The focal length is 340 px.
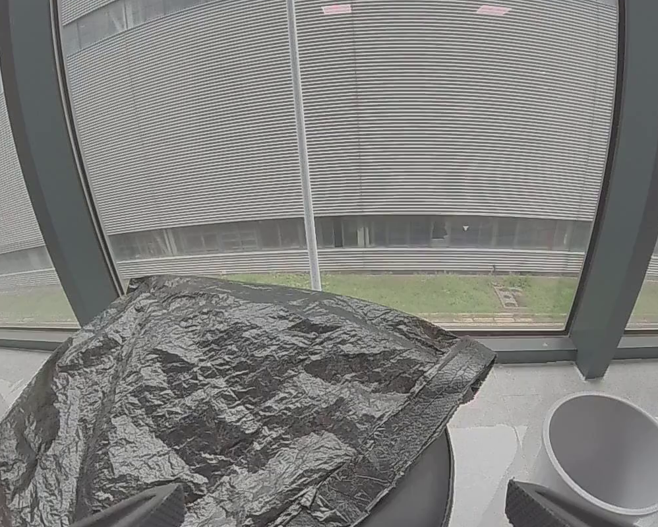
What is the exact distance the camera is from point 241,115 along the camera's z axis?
2.512 ft

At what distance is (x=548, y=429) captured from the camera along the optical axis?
0.393m

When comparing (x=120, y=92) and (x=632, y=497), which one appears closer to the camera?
(x=632, y=497)

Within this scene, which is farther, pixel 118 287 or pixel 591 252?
pixel 118 287

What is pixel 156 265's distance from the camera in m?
0.959

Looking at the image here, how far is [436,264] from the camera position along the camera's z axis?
862 mm

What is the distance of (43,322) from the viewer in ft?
3.774

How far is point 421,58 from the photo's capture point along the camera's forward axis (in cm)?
67.4

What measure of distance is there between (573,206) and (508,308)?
32.9 cm

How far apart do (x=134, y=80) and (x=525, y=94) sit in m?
0.914

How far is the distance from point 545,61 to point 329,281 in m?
0.750

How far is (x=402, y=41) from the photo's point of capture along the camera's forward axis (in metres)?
0.666

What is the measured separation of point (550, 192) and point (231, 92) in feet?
2.580

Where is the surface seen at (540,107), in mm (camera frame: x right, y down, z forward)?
(469, -367, 673)

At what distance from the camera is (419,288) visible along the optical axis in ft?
2.949

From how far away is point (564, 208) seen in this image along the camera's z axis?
29.59 inches

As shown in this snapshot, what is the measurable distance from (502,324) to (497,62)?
0.684 m

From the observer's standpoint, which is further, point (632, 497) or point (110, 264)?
point (110, 264)

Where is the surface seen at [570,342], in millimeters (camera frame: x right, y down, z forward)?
(707, 211, 846)

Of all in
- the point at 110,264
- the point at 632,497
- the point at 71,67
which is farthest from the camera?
the point at 110,264

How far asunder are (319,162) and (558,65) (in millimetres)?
593

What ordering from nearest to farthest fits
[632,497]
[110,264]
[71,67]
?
[632,497]
[71,67]
[110,264]

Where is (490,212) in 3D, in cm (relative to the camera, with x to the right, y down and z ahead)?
(39.0, -13.3, 78.6)
